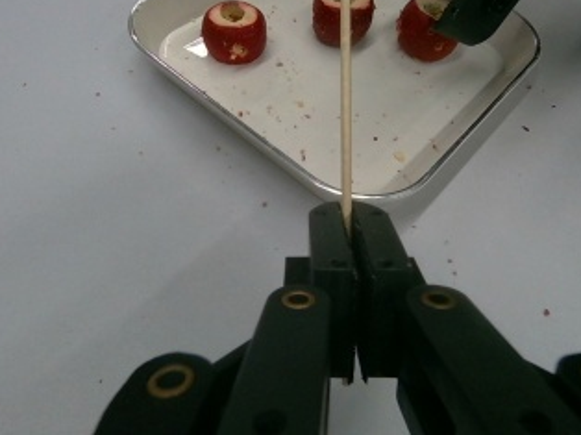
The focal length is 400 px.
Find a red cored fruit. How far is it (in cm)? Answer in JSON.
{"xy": [234, 21], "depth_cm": 18.5}
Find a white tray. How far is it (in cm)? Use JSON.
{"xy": [430, 106], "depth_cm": 18.3}
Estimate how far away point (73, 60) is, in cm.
18.4
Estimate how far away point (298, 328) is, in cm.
6.3
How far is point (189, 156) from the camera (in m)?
0.162
